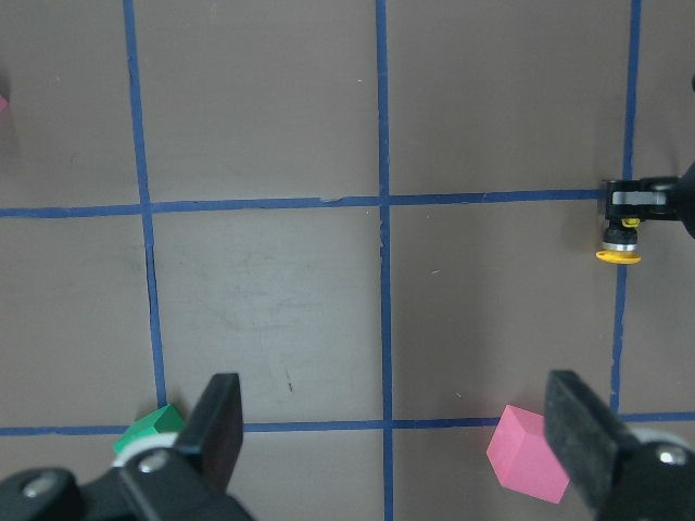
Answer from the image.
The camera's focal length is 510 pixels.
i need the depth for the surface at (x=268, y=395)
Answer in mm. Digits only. 534
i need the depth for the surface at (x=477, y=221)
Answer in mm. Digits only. 505
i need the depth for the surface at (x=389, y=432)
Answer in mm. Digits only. 539
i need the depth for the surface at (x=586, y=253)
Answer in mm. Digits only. 510
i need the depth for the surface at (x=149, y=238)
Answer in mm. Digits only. 509
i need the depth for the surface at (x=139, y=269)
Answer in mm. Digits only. 514
